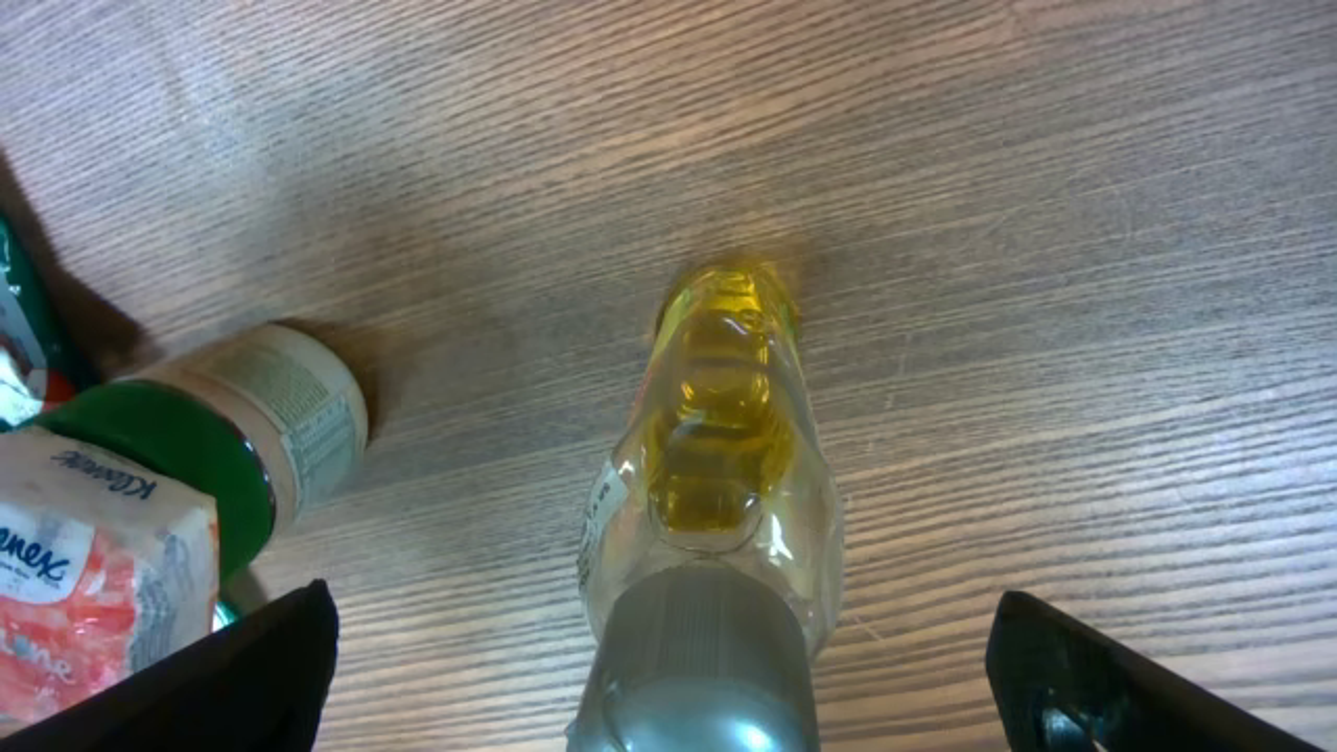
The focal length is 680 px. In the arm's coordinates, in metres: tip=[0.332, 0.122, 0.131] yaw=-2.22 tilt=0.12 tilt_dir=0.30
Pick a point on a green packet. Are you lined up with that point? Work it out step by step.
Green packet: pixel (49, 372)
Spot straight below the gripper: (660, 623)
Gap right in the image ≈ -0.230 m
Gap up in the image ≈ -0.019 m, after correcting for the viewing angle (in raw pixels, the point is above the landing spot)
Image right, in the arm's axes = (cos(yaw), sin(yaw)) = (cos(-2.22), sin(-2.22)) = (-0.605, -0.797)
Image up, in the arm's axes = (-sin(yaw), cos(yaw)) = (0.797, -0.605)
Move = gap right × image right + gap up × image up = -0.230 × (-0.605, -0.797) + (-0.019) × (0.797, -0.605) = (0.124, 0.195) m
Target = tip + move = (0.332, 0.122) + (0.124, 0.195) = (0.456, 0.317) m
Length of the move = √(0.124² + 0.195²) = 0.231 m
Lined up (within 0.02 m)? 0.231 ≥ 0.02, so no
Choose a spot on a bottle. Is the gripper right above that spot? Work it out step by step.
Bottle: pixel (707, 565)
Spot straight below the gripper: (660, 623)
Gap right in the image ≈ 0.007 m
Gap up in the image ≈ 0.008 m
Image right, in the arm's axes = (cos(yaw), sin(yaw)) = (cos(-2.22), sin(-2.22)) = (-0.605, -0.797)
Image up, in the arm's axes = (-sin(yaw), cos(yaw)) = (0.797, -0.605)
Move = gap right × image right + gap up × image up = 0.007 × (-0.605, -0.797) + 0.008 × (0.797, -0.605) = (0.002, -0.010) m
Target = tip + move = (0.332, 0.122) + (0.002, -0.010) = (0.334, 0.112) m
Length of the move = √(0.002² + (-0.010)²) = 0.010 m
Lined up (within 0.02 m)? 0.010 < 0.02, so yes
